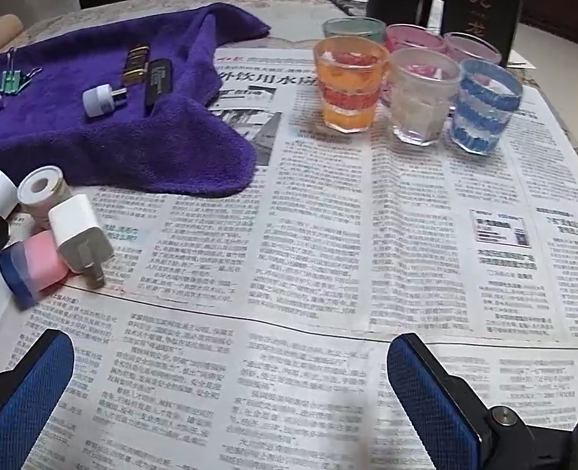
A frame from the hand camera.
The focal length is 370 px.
| point (14, 158) depth (from camera) | 8 inches |
| point (170, 385) depth (from camera) | 5 inches |
| point (365, 93) depth (from camera) | 8 inches |
| point (544, 182) depth (from camera) | 9 inches |
| point (85, 176) depth (from camera) | 8 inches |
| point (252, 132) depth (from camera) | 9 inches |
